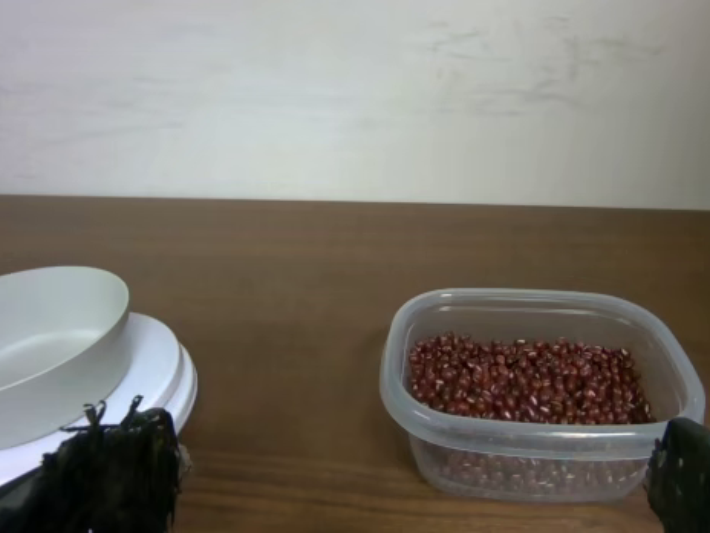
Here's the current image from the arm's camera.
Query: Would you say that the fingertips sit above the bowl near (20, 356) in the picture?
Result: No.
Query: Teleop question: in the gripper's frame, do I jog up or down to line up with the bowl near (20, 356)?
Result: Move down.
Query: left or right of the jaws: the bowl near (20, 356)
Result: Looks like left.
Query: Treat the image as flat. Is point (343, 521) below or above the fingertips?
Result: Point (343, 521) appears below the fingertips in the image.
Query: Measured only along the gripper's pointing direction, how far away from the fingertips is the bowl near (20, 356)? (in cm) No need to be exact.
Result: About 18 centimeters, forward only.
